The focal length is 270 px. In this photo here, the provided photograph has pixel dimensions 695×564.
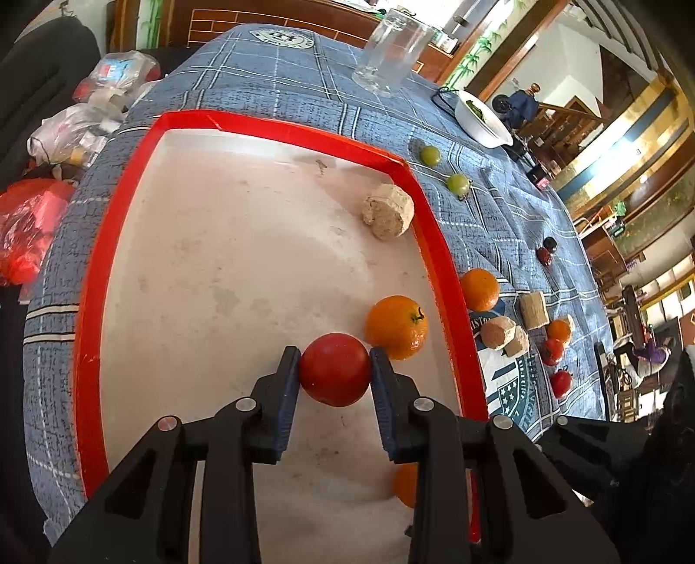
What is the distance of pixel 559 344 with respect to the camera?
0.688 ft

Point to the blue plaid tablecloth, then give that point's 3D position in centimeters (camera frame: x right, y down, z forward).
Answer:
(269, 91), at (-6.0, -18.3, 19.9)

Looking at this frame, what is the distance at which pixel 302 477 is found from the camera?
4.14 inches

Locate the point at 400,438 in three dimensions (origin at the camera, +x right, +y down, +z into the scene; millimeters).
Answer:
(20, 46, 68)

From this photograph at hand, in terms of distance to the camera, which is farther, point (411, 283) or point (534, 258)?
point (534, 258)

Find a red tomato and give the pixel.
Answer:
(334,368)

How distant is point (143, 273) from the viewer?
11.3 cm

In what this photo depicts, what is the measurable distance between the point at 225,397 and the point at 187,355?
0.087 ft

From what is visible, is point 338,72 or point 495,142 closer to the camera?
point 338,72

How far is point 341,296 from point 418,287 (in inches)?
2.55

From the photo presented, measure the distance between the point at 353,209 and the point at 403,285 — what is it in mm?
67

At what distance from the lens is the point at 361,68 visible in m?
0.305

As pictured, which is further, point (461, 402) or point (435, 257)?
point (435, 257)

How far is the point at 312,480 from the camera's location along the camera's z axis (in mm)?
106

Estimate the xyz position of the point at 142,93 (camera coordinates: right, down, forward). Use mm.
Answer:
(-208, -207, 176)

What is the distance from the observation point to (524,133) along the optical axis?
2454 millimetres

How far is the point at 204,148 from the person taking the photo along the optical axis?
15.6 cm

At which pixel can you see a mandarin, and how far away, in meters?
(396, 327), 0.134 meters

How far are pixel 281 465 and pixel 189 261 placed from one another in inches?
4.49

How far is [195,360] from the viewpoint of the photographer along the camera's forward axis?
11.1 centimetres
